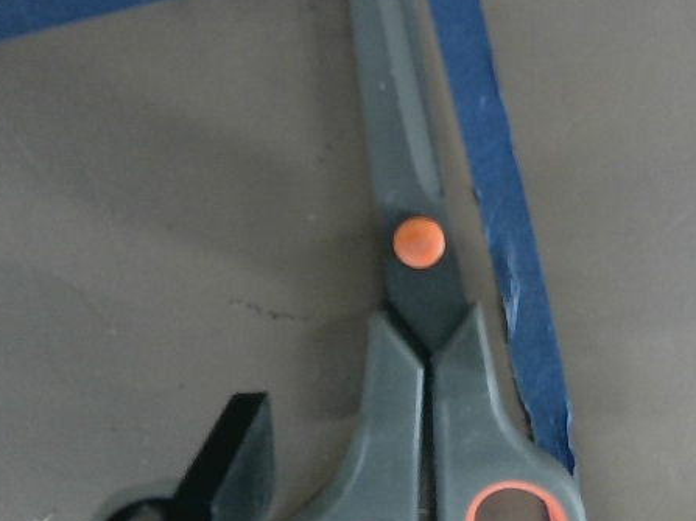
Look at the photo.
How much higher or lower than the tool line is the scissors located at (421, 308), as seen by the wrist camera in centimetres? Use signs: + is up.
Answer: 2.2
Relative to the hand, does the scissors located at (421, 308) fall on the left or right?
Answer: left
